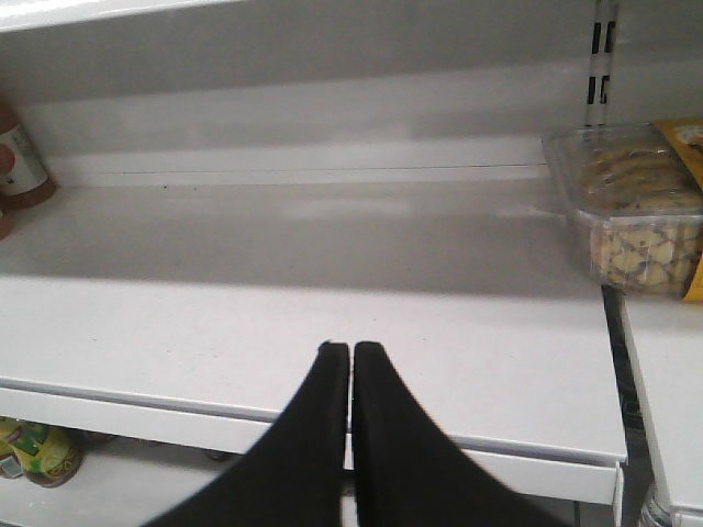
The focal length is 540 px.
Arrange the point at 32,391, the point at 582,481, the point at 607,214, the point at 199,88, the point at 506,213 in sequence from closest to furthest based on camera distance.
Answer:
the point at 582,481 < the point at 607,214 < the point at 32,391 < the point at 506,213 < the point at 199,88

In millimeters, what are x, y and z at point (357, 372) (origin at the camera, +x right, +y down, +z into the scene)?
(1, 23, 100)

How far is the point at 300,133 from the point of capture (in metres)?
0.661

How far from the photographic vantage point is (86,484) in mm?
701

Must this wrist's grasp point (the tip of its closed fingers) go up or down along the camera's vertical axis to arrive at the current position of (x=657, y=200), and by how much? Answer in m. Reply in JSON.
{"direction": "up", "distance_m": 0.063}

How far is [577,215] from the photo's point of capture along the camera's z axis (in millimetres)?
395

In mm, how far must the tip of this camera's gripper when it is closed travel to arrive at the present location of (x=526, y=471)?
264

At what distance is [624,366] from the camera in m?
0.381

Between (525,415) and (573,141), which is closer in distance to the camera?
(525,415)

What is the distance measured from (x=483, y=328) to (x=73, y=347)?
367 mm

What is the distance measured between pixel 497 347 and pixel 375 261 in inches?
6.36

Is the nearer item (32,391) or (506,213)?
(32,391)

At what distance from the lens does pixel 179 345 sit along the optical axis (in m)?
0.475

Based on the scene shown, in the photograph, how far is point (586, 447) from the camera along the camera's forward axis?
1.064 feet

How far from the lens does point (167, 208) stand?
71.4 centimetres

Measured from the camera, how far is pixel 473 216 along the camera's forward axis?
0.562 m

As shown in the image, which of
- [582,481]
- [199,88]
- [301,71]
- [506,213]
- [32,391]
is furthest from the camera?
[199,88]

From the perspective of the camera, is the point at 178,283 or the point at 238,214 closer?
the point at 178,283

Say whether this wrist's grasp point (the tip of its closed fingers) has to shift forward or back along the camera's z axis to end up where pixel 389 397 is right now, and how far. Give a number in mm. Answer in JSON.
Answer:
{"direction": "back", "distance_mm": 30}

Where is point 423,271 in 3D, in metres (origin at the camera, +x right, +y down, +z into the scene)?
(0.066, 0.022, 0.500)

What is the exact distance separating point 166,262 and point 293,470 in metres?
0.564

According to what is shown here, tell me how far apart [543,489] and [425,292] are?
0.602ft

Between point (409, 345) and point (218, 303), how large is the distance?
198 millimetres

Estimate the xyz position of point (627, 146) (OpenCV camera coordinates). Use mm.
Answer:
(223, -83, 443)

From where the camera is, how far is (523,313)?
0.430 m

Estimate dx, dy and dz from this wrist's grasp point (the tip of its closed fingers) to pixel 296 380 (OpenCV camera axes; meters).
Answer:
(-0.043, 0.072, 0.295)

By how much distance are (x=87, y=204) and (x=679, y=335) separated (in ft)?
2.370
